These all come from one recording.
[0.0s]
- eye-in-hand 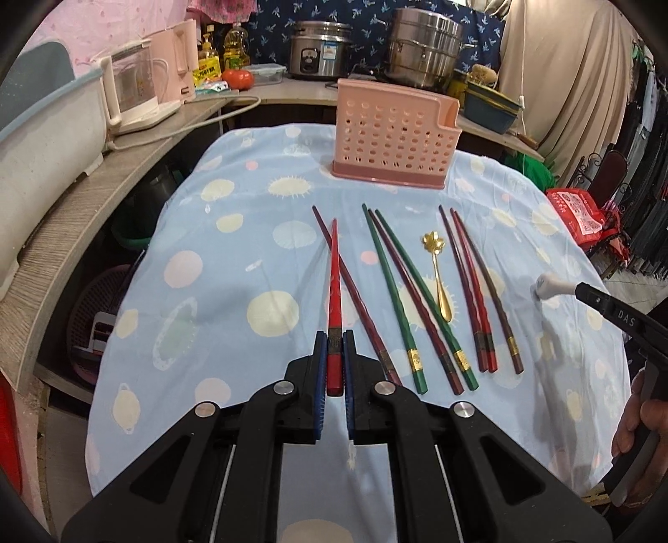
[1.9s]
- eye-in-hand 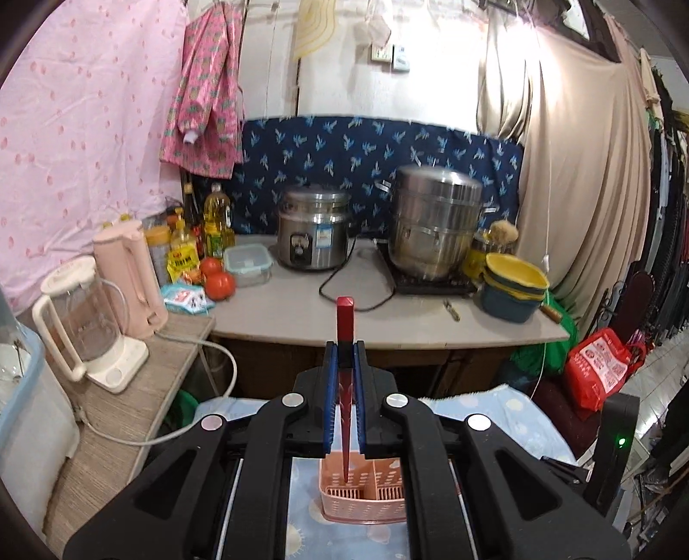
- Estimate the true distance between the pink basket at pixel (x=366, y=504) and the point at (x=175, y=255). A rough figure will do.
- Close to 77 centimetres.
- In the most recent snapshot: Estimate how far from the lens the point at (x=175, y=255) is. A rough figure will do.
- It's 67 centimetres away.
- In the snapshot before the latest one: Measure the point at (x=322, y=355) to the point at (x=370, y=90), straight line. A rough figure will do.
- About 32 centimetres.
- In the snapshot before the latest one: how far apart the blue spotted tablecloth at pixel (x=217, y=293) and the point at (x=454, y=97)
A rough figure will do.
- Estimated: 114 centimetres.
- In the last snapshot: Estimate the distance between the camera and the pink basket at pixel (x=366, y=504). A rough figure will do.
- It's roughly 21 centimetres from the lens.
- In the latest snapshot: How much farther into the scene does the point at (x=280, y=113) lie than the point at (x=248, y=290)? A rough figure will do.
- That's about 19 centimetres.
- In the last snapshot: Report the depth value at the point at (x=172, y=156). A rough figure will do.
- About 68 centimetres from the camera.
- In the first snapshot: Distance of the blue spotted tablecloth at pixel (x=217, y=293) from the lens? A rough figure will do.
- Depth: 23 centimetres.
